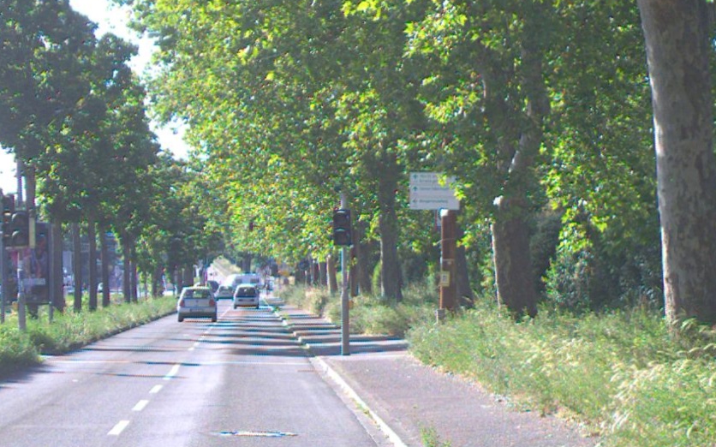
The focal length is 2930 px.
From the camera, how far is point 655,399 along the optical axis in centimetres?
2331

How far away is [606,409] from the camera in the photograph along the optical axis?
28.5 meters

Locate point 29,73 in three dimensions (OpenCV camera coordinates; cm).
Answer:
(-826, -374, 7367)

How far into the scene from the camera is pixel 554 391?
31312mm

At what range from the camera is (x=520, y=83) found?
42.5 m

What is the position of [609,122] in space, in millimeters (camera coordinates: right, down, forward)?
(4337, -1717, 50811)

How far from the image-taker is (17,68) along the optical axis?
7363 centimetres

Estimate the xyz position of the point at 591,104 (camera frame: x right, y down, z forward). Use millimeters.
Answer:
(4122, -2081, 52041)

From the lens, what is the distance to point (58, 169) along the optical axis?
7541cm

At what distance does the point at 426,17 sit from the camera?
138ft

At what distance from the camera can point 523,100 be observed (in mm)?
42825

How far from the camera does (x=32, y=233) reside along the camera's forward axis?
60.8 m

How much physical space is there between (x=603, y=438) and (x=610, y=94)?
84.4ft
